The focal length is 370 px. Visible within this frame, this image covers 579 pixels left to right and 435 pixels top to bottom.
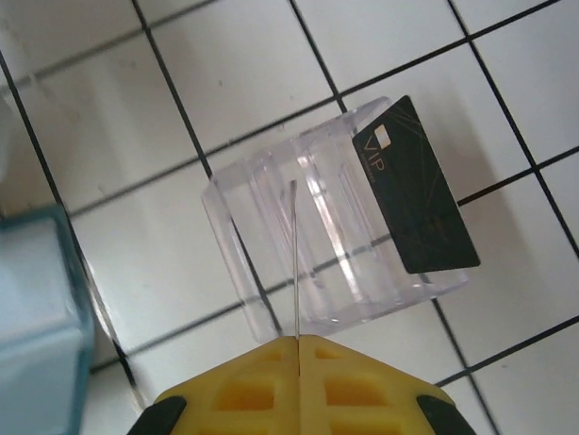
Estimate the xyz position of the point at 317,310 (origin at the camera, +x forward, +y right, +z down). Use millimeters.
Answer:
(240, 18, 60)

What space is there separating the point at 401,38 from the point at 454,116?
0.07 meters

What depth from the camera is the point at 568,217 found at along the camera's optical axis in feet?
0.80

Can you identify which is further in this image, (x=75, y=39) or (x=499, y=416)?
(x=75, y=39)

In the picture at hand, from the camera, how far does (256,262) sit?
24.3 centimetres

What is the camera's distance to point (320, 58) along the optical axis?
0.25 m

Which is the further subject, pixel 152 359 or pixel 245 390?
pixel 152 359

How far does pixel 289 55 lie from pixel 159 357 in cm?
21.9

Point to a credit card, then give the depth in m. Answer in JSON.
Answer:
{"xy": [418, 192], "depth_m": 0.189}

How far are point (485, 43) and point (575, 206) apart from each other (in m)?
0.12

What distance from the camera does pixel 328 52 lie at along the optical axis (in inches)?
10.01

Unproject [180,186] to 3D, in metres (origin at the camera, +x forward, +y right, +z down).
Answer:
(0.249, -0.073, -0.021)

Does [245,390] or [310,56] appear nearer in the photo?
[245,390]

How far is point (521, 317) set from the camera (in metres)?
0.24

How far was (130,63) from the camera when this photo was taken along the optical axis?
0.837 ft

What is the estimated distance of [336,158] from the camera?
24.8 centimetres

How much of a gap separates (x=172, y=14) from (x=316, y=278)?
20.7 centimetres

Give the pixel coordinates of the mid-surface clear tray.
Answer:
(243,206)

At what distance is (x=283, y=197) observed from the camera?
0.25 m
